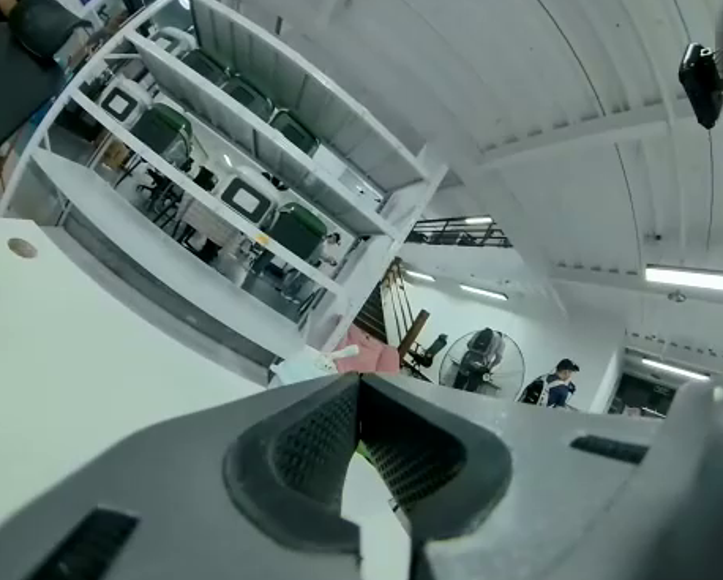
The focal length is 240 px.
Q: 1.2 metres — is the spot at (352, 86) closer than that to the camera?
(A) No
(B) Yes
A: (A) No
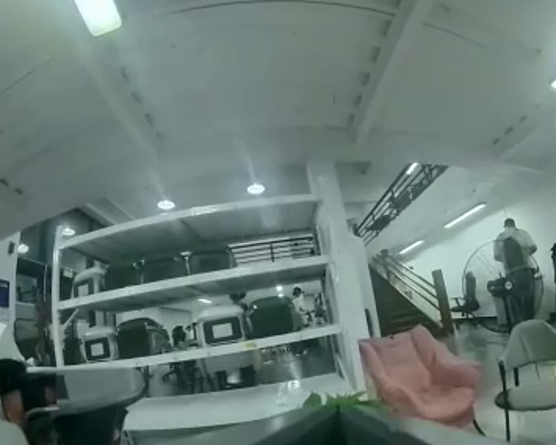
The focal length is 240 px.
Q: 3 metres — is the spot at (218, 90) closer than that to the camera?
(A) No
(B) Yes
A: (B) Yes
